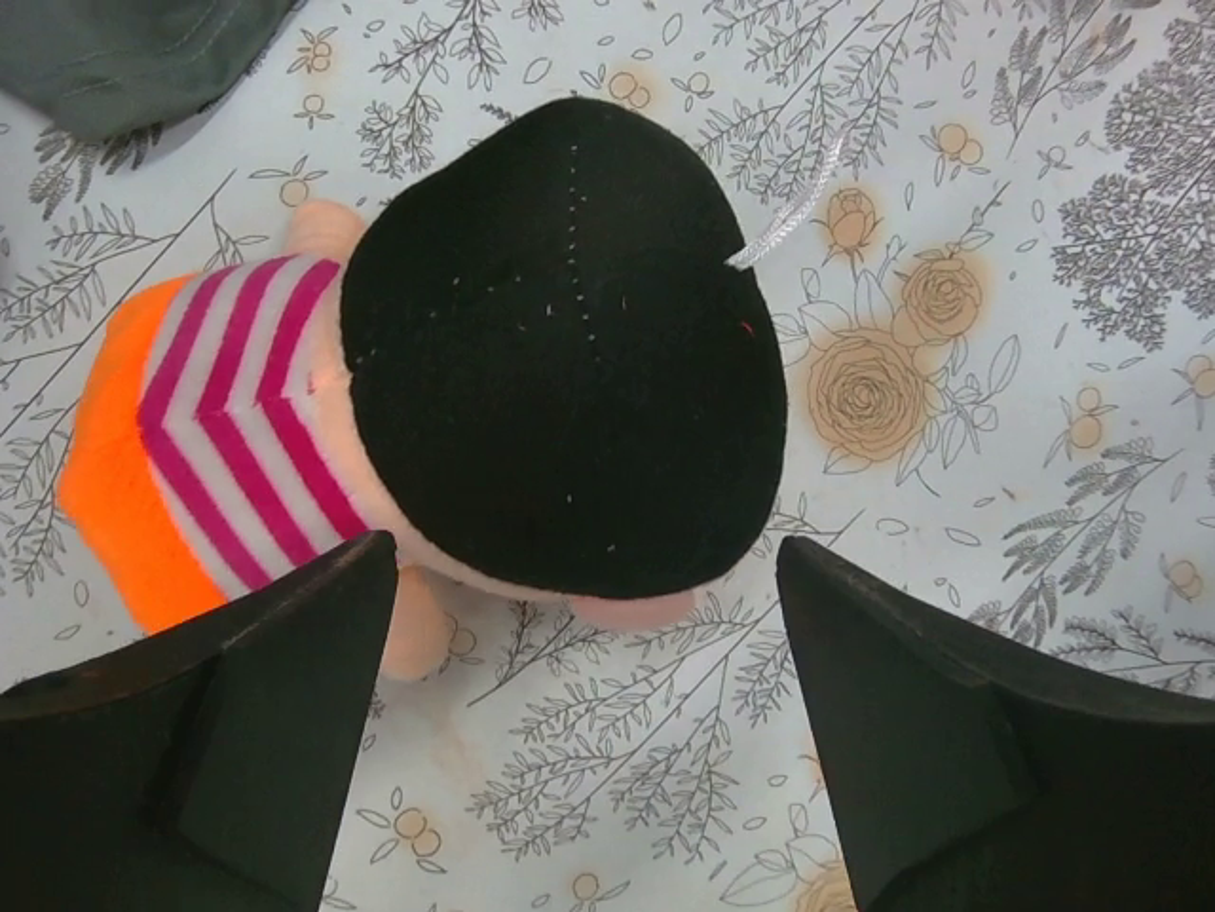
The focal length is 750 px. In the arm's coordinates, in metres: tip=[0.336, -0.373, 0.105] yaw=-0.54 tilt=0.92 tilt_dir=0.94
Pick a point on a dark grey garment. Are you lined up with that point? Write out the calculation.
Dark grey garment: pixel (111, 67)
Going straight down, the gripper lands at: (584, 551)
Gap right in the image ≈ -0.123 m
Gap up in the image ≈ 0.125 m
Image right, in the arm's axes = (cos(yaw), sin(yaw)) = (cos(-0.54), sin(-0.54)) = (0.858, -0.514)
Image up, in the arm's axes = (-sin(yaw), cos(yaw)) = (0.514, 0.858)
Move = gap right · image right + gap up · image up = -0.123 · (0.858, -0.514) + 0.125 · (0.514, 0.858) = (-0.041, 0.170) m
Target = tip + move = (0.336, -0.373) + (-0.041, 0.170) = (0.295, -0.203) m
Distance to move = √((-0.041)² + 0.170²) = 0.175 m
Lined up (within 0.02 m)? 0.175 ≥ 0.02, so no
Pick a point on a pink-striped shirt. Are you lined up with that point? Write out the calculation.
Pink-striped shirt: pixel (230, 428)
Going straight down, the gripper lands at: (584, 551)
Gap right in the image ≈ -0.073 m
Gap up in the image ≈ 0.025 m
Image right, in the arm's axes = (cos(yaw), sin(yaw)) = (cos(-0.54), sin(-0.54)) = (0.858, -0.514)
Image up, in the arm's axes = (-sin(yaw), cos(yaw)) = (0.514, 0.858)
Move = gap right · image right + gap up · image up = -0.073 · (0.858, -0.514) + 0.025 · (0.514, 0.858) = (-0.050, 0.059) m
Target = tip + move = (0.336, -0.373) + (-0.050, 0.059) = (0.286, -0.314) m
Distance to move = √((-0.050)² + 0.059²) = 0.077 m
Lined up (within 0.02 m)? 0.077 ≥ 0.02, so no
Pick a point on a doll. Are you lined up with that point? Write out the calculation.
Doll: pixel (521, 375)
Going straight down, the gripper lands at: (584, 551)
Gap right in the image ≈ -0.013 m
Gap up in the image ≈ 0.034 m
Image right, in the arm's axes = (cos(yaw), sin(yaw)) = (cos(-0.54), sin(-0.54)) = (0.858, -0.514)
Image up, in the arm's axes = (-sin(yaw), cos(yaw)) = (0.514, 0.858)
Move = gap right · image right + gap up · image up = -0.013 · (0.858, -0.514) + 0.034 · (0.514, 0.858) = (0.006, 0.036) m
Target = tip + move = (0.336, -0.373) + (0.006, 0.036) = (0.342, -0.337) m
Distance to move = √(0.006² + 0.036²) = 0.036 m
Lined up (within 0.02 m)? 0.036 ≥ 0.02, so no
